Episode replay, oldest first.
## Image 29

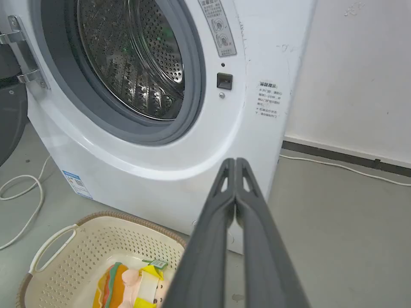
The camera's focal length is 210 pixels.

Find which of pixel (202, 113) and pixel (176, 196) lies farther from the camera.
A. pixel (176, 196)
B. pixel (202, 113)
A.
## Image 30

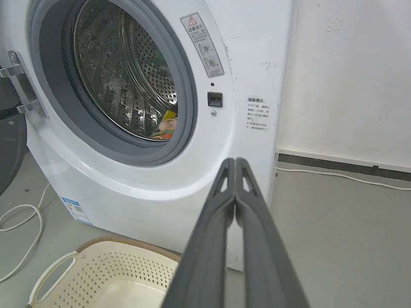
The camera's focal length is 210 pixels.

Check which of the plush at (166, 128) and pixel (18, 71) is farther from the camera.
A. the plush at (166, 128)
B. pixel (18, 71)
A.
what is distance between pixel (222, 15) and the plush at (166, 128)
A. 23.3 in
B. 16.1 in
B.
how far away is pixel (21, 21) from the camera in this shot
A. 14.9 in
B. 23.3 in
A.
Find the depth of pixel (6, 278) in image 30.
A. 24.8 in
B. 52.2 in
A.
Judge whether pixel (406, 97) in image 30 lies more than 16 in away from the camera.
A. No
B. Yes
B.
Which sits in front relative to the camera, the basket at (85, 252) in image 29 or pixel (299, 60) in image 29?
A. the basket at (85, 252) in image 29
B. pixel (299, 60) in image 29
B.
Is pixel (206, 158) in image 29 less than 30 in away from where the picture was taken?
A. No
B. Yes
B.
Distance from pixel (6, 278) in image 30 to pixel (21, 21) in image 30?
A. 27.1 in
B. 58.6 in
A.
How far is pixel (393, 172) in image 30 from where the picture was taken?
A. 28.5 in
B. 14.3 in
A.
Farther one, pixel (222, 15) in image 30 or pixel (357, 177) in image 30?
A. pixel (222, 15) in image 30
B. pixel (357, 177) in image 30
B.
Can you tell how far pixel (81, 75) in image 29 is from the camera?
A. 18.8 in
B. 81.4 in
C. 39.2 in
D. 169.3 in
A.
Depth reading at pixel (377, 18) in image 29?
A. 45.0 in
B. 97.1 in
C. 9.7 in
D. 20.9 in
D.
